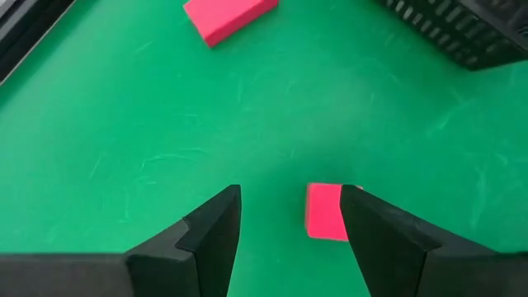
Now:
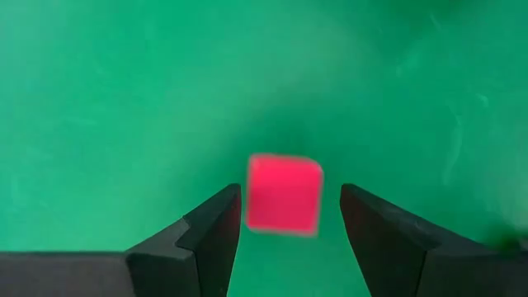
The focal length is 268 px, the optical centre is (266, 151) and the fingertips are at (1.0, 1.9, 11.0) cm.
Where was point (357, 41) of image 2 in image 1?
[393, 109]
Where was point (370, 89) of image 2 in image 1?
[404, 145]
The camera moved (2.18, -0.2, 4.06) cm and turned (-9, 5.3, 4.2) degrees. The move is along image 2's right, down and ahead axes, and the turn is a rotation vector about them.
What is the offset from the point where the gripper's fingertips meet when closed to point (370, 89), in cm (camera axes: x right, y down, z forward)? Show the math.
Match in image 1: (404, 145)
Lens distortion: small
Corrected for the turn = (404, 145) rotated by (9, -5.3, -4.2) degrees = (374, 94)
Shift in y = 94 - 89 = 5 px, too small to triangulate
Depth by eye ≈ 14.8 cm
Right of the camera = (x - centre x) · depth / focal length = (370 - 266) · 14.8 / 268 = 5.7 cm
Down from the camera = (y - centre y) · depth / focal length = (89 - 151) · 14.8 / 268 = -3.4 cm
Offset = (right, down, depth) - fingertips = (5.7, -3.4, 14.8) - (1.0, 1.9, 11.0) = (4.7, -5.3, 3.8) cm
Between the fingers? no
